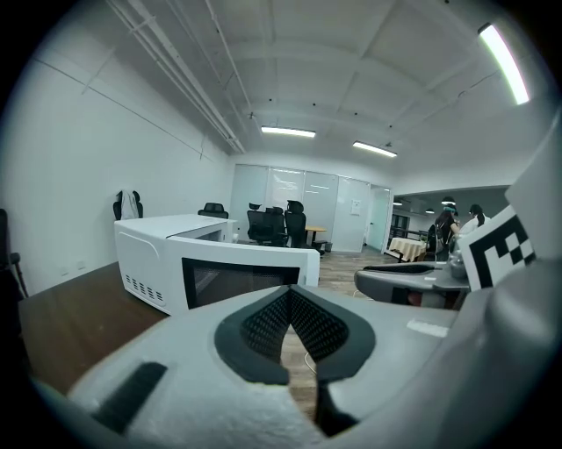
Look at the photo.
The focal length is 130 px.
### Work out how far the surface at (349, 124) is from the camera's viewpoint. Report lengths in cm. No need to be exact.
265 centimetres

### In the actual world, the surface at (384, 150) is how far from the surface at (268, 210) (cm)? No need to be exact.
324 centimetres

### Compute the depth of the surface at (384, 150) in camera coordinates. Report lengths in cm. No need to be exact.
244 centimetres

### Please tell me the depth of the surface at (285, 150) as seen from the camera. Report lengths in cm. No need to be exact.
377 centimetres

### What's the depth of the surface at (182, 292) in this frame (cm)? No need to be exact.
25 centimetres

### Depth estimate for the surface at (320, 167), please. Report lengths in cm. No need to be exact.
382 centimetres

